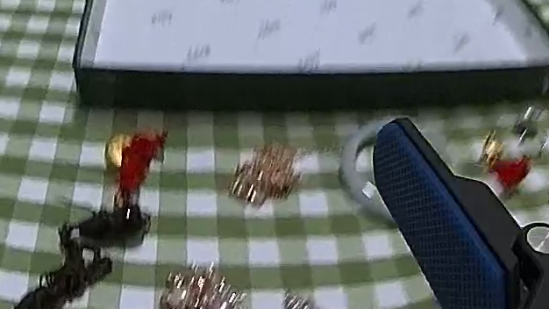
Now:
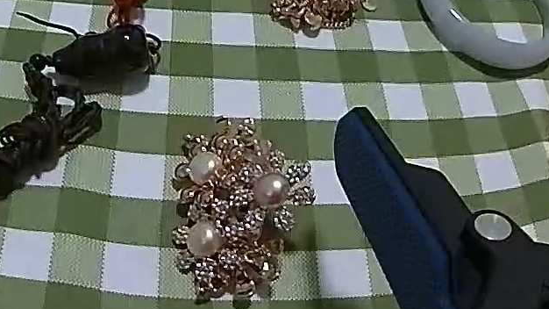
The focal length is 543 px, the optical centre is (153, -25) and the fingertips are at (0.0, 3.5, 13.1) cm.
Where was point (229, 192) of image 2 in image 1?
out of view
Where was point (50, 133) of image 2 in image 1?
[78, 275]
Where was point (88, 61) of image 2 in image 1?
[101, 228]
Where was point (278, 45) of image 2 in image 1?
[233, 214]
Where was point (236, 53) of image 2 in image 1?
[203, 220]
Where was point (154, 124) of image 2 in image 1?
[147, 268]
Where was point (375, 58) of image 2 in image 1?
[303, 220]
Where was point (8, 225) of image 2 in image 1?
out of view
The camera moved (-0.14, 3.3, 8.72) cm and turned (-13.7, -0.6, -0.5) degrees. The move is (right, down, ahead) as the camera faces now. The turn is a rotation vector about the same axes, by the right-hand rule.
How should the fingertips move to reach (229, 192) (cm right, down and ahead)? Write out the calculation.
In image 1: out of view, so can't triangulate
Depth ≈ 13.6 cm
Right of the camera ≈ 2.1 cm
Down from the camera ≈ 5.8 cm
Offset = (right, down, depth) - fingertips = (2.1, 5.8, 13.6) - (0.0, 3.5, 13.1) = (2.1, 2.3, 0.5) cm
Is that point where the fingertips would close? no
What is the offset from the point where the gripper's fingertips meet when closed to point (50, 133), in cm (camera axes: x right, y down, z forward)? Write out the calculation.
In image 1: (78, 275)
Lens distortion: too large to triangulate
Depth ≈ 15.2 cm
Right of the camera ≈ -3.0 cm
Down from the camera ≈ 4.6 cm
Offset = (right, down, depth) - fingertips = (-3.0, 4.6, 15.2) - (0.0, 3.5, 13.1) = (-3.0, 1.1, 2.1) cm
Is that point where the fingertips would close? no
